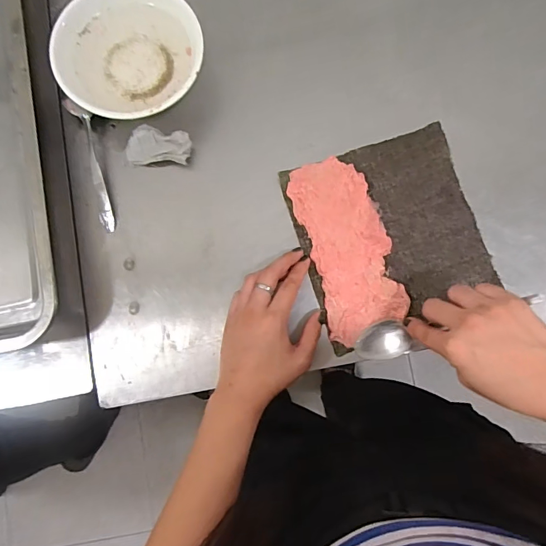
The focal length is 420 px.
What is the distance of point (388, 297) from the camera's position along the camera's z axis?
0.41 metres

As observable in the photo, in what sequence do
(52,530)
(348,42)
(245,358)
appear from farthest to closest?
1. (52,530)
2. (348,42)
3. (245,358)

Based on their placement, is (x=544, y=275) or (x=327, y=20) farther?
(x=327, y=20)

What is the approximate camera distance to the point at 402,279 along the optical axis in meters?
0.42

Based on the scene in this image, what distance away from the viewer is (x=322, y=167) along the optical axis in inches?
17.14

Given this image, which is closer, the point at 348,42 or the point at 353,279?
the point at 353,279

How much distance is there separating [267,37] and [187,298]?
0.30 metres

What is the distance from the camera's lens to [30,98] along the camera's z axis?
1.356ft

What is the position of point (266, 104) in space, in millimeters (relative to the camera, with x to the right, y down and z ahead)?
(-7, -185, 459)

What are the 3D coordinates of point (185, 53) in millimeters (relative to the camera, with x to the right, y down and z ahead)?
(-89, -225, 435)

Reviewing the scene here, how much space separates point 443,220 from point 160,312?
30.5cm

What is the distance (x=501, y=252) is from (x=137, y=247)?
375 mm

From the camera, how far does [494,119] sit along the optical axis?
0.43 metres

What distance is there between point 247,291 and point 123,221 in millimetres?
155

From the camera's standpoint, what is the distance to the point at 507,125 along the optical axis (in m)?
0.43

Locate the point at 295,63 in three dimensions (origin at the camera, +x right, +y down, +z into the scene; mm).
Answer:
(26, -234, 467)

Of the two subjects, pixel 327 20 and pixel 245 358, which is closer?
pixel 245 358

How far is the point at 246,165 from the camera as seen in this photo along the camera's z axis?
44.9cm

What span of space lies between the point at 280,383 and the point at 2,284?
30.2cm

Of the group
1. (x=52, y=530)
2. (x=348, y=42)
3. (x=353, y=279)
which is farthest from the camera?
(x=52, y=530)

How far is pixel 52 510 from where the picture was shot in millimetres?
1251

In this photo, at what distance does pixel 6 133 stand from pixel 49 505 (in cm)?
119.5

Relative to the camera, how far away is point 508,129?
0.43 metres
